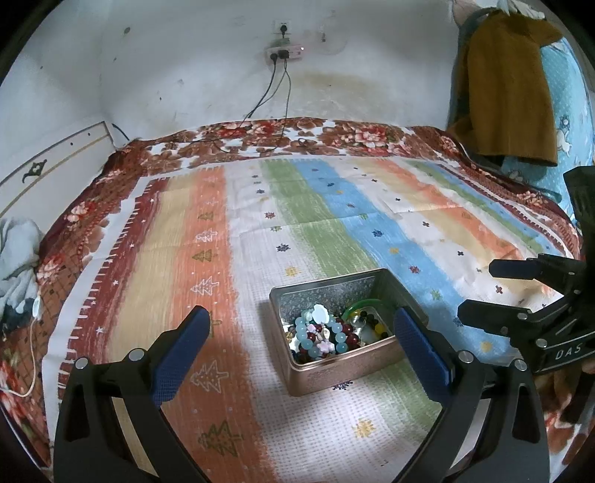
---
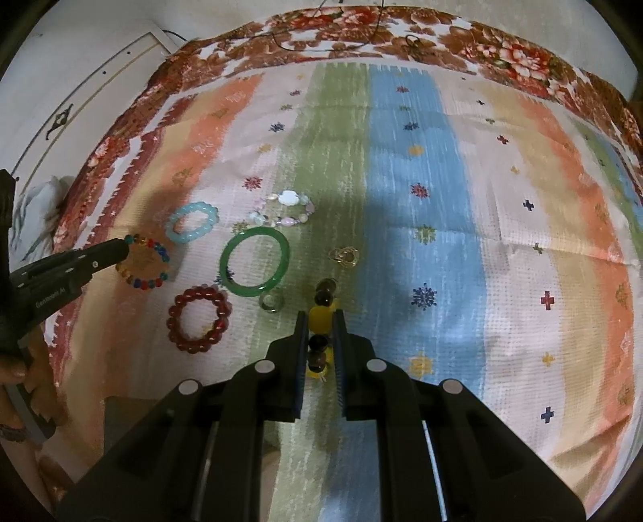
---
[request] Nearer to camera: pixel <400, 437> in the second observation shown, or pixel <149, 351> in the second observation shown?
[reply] Pixel <400, 437> in the second observation shown
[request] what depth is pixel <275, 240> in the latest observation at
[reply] 24.2 cm
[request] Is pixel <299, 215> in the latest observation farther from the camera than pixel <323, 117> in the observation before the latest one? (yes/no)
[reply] No
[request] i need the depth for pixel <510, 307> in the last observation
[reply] 17.6 cm
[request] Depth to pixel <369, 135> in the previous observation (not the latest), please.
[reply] 100.9 cm
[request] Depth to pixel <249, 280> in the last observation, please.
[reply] 22.7 cm
